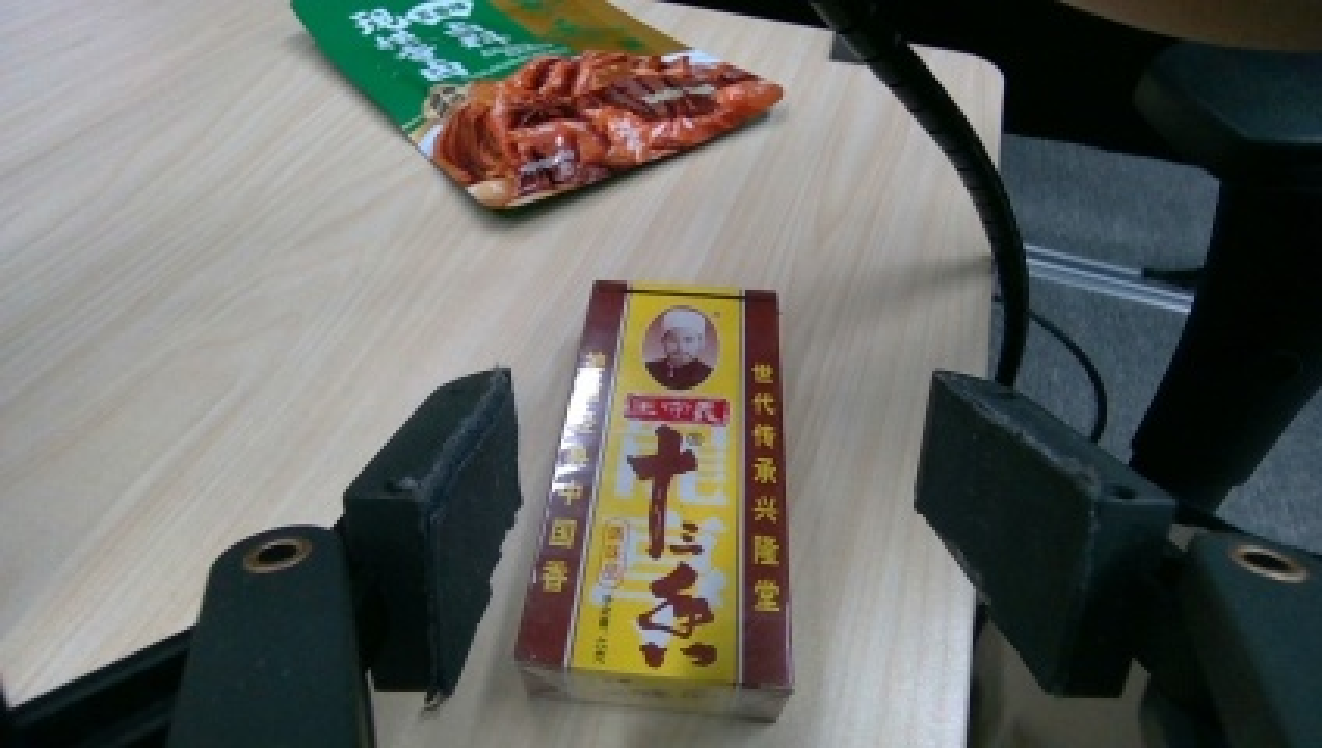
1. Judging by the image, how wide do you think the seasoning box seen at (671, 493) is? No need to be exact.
6 centimeters, roughly.
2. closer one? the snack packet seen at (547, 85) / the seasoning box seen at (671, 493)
It's the seasoning box.
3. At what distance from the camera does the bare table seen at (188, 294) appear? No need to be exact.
About 24 centimeters.
